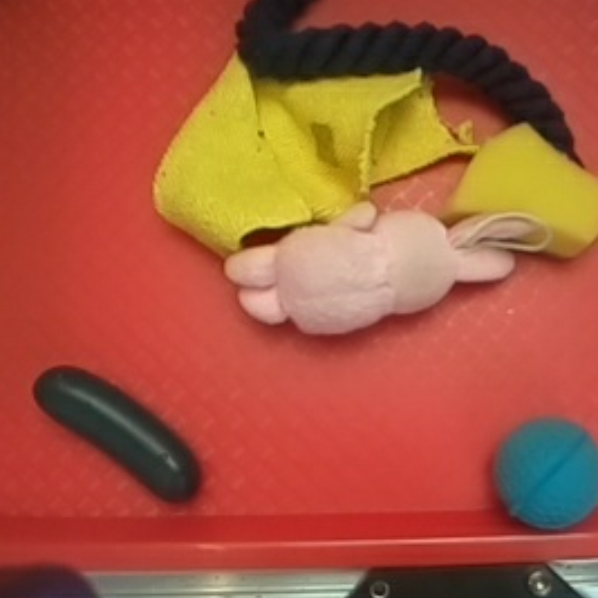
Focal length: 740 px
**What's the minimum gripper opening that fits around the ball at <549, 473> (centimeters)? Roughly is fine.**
4 cm

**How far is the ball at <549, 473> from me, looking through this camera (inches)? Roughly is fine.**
10 in

